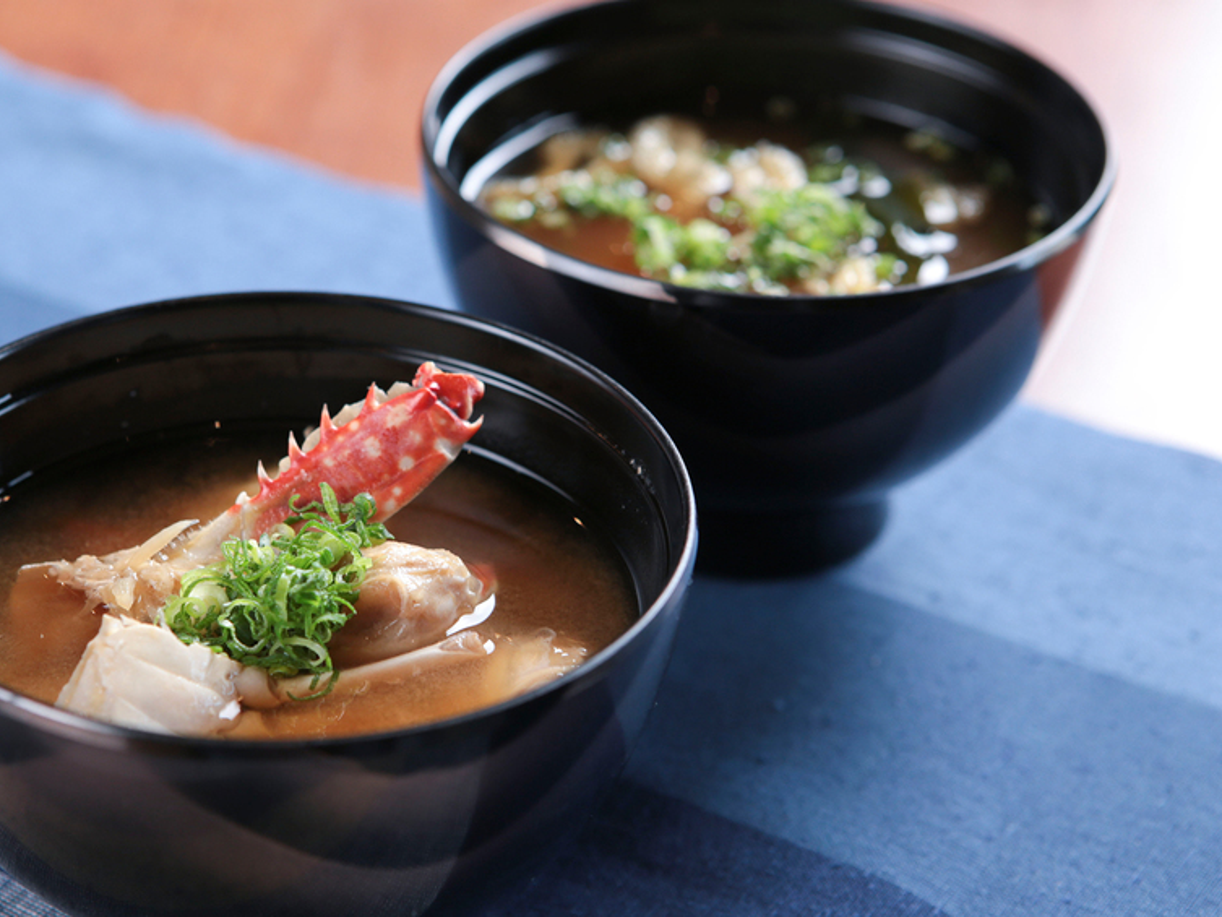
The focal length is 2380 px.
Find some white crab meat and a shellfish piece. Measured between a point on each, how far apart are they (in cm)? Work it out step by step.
White crab meat: at (159, 680), depth ≈ 32.2 cm
Shellfish piece: at (325, 456), depth ≈ 36.2 cm
Difference across the image ≈ 3.6 cm
Depth difference = 36.2 - 32.2 = 4.0 cm
Straight-line distance = sqrt(difference across the image^2 + depth difference^2) = sqrt(3.6^2 + 4.0^2) = 5.4 cm
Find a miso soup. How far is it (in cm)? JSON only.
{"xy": [200, 484], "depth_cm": 38.9}
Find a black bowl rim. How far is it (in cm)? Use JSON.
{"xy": [234, 747], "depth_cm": 29.3}
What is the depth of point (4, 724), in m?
0.30
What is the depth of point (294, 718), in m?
0.33
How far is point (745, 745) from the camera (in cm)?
40.0
